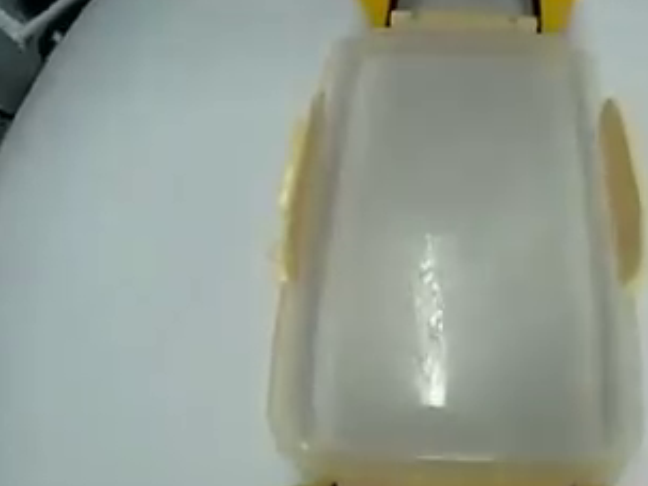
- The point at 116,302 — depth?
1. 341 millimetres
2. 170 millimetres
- 2
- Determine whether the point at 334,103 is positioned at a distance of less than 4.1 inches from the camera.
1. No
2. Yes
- 1
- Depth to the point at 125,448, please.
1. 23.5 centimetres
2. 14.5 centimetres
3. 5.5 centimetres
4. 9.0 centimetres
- 2
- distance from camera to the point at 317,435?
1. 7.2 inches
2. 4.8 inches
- 2
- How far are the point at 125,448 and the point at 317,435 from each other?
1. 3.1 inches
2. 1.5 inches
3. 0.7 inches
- 1
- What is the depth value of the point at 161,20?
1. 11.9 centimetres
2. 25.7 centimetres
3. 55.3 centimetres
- 2
